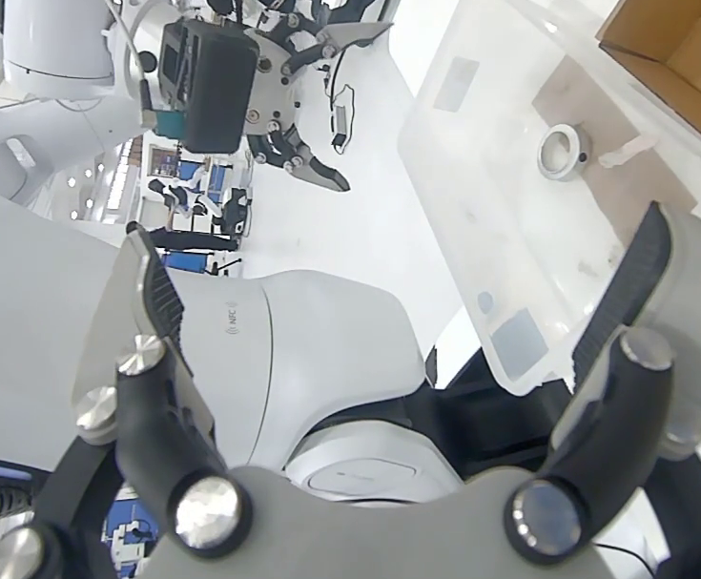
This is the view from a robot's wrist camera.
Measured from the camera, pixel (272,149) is 14 inches away.
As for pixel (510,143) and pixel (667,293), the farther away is pixel (510,143).
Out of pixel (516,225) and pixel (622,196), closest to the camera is pixel (622,196).
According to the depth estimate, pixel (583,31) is 14 inches from the camera.
